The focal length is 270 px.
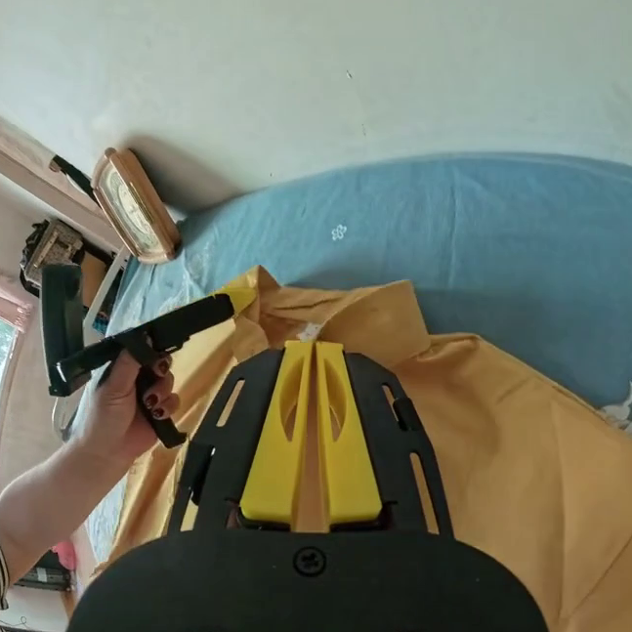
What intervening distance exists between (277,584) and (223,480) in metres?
0.031

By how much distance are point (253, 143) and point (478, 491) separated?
0.671 m

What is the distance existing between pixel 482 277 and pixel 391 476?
0.844 ft

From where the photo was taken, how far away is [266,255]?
1.599ft

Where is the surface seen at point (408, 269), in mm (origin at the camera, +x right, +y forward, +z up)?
(107, 306, 56)

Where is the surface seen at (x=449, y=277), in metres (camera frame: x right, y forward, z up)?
(0.143, 0.273, 0.043)

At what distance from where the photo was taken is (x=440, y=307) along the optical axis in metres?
0.266

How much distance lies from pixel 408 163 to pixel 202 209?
2.317 ft

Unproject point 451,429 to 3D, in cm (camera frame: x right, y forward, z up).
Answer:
(11.3, 19.6, -9.1)

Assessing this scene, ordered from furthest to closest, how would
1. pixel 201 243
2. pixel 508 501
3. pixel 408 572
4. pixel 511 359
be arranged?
pixel 201 243, pixel 511 359, pixel 508 501, pixel 408 572

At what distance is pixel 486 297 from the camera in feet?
0.793

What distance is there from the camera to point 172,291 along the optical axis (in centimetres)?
69.9

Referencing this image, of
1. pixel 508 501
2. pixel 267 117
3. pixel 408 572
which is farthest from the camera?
pixel 267 117

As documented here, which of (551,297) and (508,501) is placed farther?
(551,297)

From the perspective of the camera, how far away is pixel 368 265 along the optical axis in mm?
342

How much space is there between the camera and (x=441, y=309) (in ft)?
0.868

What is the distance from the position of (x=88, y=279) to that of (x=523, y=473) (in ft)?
9.684

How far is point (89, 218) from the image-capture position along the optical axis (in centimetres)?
160.9

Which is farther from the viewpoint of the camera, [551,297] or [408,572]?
[551,297]

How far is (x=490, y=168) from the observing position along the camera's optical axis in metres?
0.298

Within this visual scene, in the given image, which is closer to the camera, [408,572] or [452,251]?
[408,572]

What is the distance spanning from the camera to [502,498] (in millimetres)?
150

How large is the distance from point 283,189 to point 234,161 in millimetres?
158
